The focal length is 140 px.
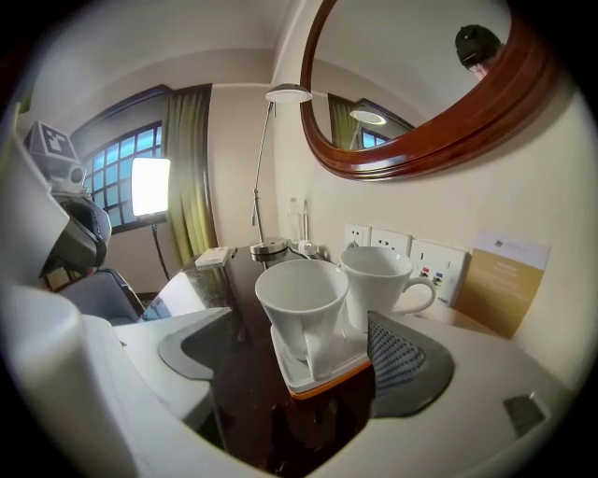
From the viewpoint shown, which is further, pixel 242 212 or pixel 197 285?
pixel 242 212

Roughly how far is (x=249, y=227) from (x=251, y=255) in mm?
702

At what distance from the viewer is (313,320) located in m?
0.091

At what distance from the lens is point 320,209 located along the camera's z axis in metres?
0.516

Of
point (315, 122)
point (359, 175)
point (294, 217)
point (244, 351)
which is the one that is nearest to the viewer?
point (244, 351)

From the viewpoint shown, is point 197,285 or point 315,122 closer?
point 197,285

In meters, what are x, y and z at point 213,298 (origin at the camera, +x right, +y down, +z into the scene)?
(-0.218, 0.140, 0.303)

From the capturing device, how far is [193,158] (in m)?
0.976

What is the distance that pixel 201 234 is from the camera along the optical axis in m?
1.143

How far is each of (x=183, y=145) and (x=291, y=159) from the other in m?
1.135

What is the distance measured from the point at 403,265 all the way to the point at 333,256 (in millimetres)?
327

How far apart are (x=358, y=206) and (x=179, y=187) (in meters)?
1.488

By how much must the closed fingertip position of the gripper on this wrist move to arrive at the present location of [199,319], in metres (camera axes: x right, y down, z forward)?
(-0.044, -0.014, -0.050)

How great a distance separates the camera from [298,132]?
59.8 centimetres

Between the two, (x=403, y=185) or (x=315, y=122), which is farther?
(x=315, y=122)

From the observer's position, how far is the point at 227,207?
1123 mm

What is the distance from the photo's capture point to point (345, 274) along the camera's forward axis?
12.6 cm

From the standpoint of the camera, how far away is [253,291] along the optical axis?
1.089 ft

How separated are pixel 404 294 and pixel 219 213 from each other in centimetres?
132.0

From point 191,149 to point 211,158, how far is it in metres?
0.269

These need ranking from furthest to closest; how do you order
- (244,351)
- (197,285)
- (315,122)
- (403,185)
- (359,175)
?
1. (315,122)
2. (197,285)
3. (359,175)
4. (403,185)
5. (244,351)

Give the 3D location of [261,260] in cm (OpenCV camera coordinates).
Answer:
(-15.6, 7.0, 53.5)

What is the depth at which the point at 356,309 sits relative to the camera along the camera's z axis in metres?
0.153

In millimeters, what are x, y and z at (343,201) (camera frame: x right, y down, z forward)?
(118, -115, 376)

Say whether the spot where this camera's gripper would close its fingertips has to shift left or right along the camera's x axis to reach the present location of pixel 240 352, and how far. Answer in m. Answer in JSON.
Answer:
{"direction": "left", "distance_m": 0.086}

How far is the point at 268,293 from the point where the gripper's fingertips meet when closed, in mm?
31

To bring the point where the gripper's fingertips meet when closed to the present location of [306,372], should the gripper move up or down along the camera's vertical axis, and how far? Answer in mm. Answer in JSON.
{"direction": "down", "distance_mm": 82}
